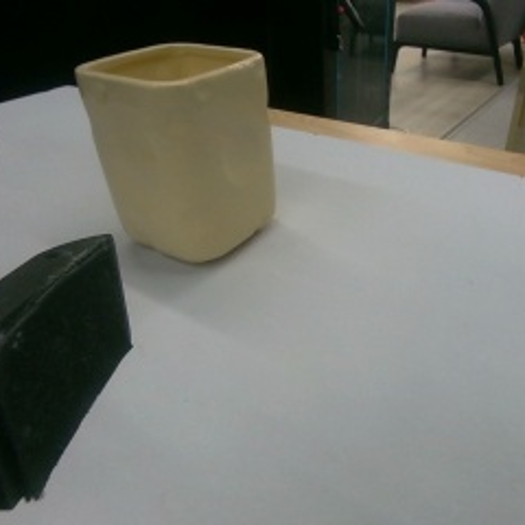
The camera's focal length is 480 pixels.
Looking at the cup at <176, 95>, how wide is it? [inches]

Maybe 3.9 in.

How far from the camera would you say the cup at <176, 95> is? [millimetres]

Close to 229 mm.

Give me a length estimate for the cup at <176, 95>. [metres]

I'd put the cup at <176, 95> at 0.140 m.

